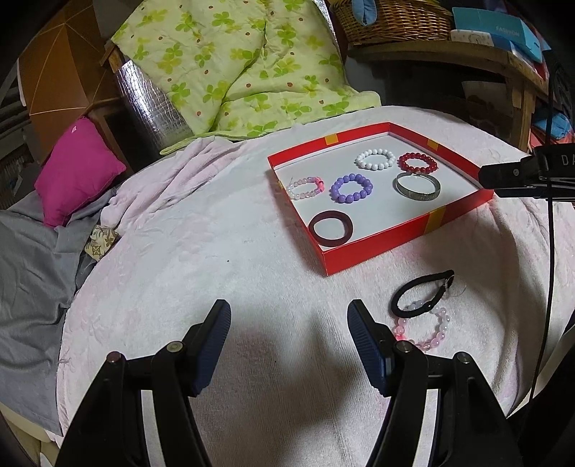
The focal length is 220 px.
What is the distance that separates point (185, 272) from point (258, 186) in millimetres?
189

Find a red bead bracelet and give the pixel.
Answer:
[417, 162]

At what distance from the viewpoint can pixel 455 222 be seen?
196mm

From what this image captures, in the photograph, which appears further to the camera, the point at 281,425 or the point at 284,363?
the point at 284,363

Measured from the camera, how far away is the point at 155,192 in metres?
0.496

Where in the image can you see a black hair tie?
(422, 294)

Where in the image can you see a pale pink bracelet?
(306,187)

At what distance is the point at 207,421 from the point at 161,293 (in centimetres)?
18.1

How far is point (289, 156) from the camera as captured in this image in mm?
376

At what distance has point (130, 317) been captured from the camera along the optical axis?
24.3 centimetres

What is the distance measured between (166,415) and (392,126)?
1.639 ft

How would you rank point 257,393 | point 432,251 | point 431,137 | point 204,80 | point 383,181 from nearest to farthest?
1. point 257,393
2. point 432,251
3. point 383,181
4. point 431,137
5. point 204,80

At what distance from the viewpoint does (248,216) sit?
0.319m

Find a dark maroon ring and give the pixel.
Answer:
(331, 229)

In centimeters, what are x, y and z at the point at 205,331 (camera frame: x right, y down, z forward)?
(-3.6, 3.7, 8.8)

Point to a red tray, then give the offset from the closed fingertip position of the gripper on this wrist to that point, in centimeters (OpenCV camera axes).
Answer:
(377, 238), offset (7.9, -4.2, 5.1)

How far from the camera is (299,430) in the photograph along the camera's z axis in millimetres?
120

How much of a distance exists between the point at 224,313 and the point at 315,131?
53.7 centimetres

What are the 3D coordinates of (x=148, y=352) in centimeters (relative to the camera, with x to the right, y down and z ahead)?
(-16.0, 12.3, 19.6)

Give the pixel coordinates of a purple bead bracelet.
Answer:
(351, 187)

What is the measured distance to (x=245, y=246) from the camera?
0.900ft

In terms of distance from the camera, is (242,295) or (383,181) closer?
(242,295)

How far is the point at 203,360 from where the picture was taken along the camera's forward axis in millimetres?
74
